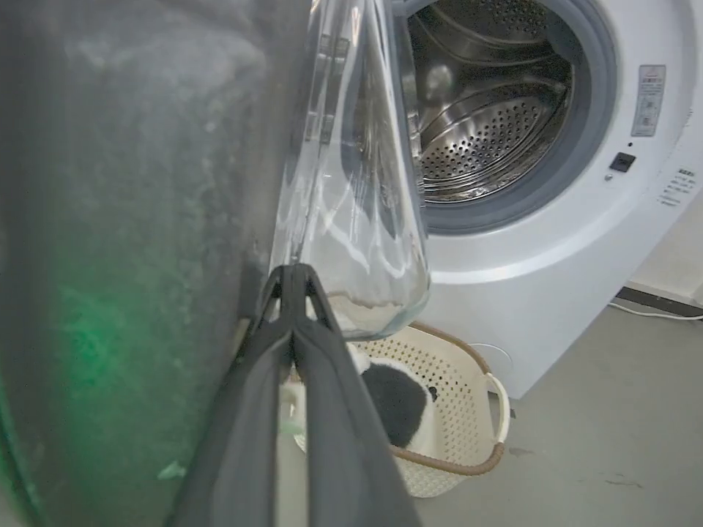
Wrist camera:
### Could you tell me how far apart the surface at <684, 234> and the surface at <455, 207> really are?
About 904 mm.

### Find the real distance, not the image one, between the surface at <603, 181> and the surface at <671, 351>.
About 820 mm.

### How far away from the viewer does the surface at <455, 207> sit?
About 555 mm.

